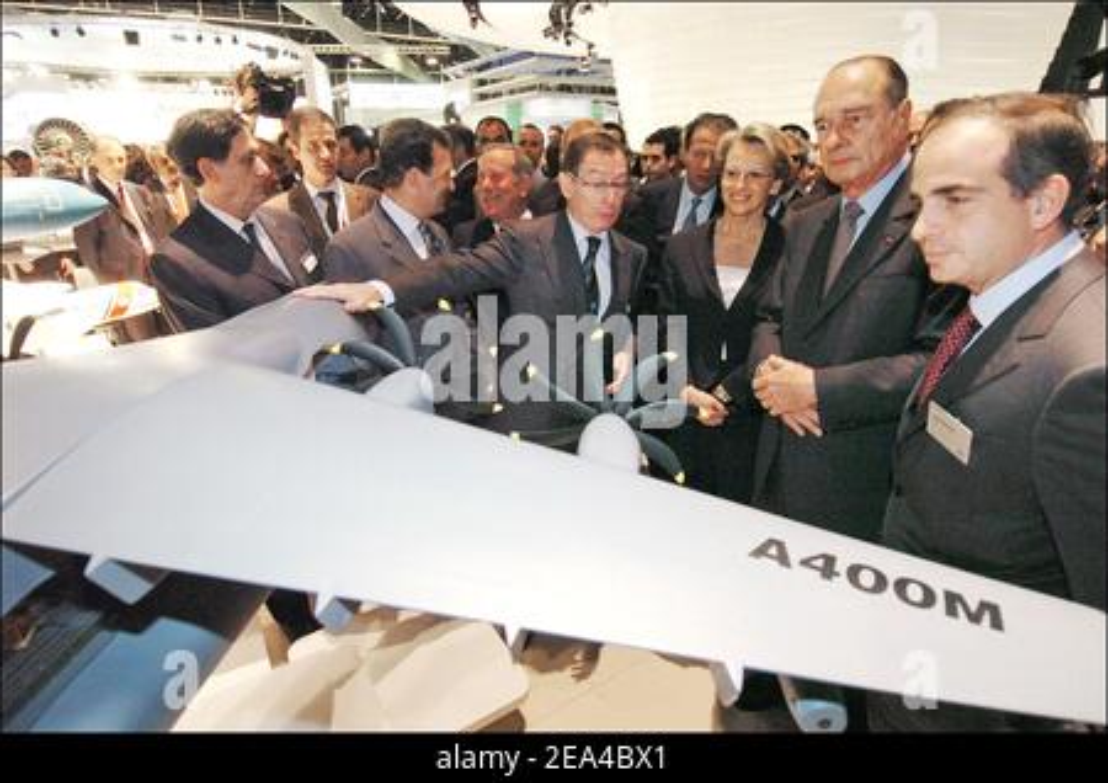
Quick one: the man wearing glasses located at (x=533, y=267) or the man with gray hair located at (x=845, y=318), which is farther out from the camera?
the man wearing glasses

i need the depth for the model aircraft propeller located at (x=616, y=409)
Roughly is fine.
1.6m

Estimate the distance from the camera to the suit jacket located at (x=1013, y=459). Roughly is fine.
1.1m

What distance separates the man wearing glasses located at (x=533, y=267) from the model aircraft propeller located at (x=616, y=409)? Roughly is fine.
0.4m

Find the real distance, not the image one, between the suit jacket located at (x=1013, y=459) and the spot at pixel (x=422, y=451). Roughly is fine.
0.8m

